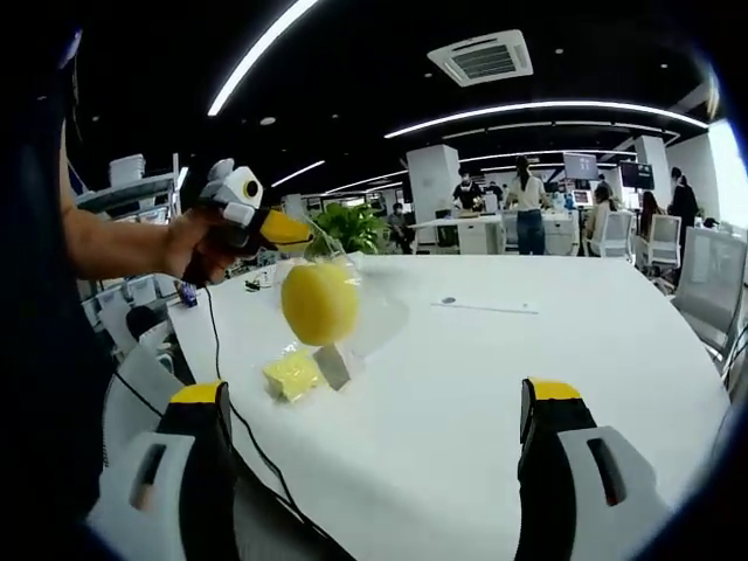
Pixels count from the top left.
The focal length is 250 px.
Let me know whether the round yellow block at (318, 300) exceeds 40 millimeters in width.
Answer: yep
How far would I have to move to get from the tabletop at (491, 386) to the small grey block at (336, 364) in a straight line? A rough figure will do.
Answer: Roughly 254 millimeters.
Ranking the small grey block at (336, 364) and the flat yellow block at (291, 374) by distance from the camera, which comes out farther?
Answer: The flat yellow block sits farther back.
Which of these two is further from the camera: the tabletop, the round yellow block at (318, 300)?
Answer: The more distant is the tabletop.
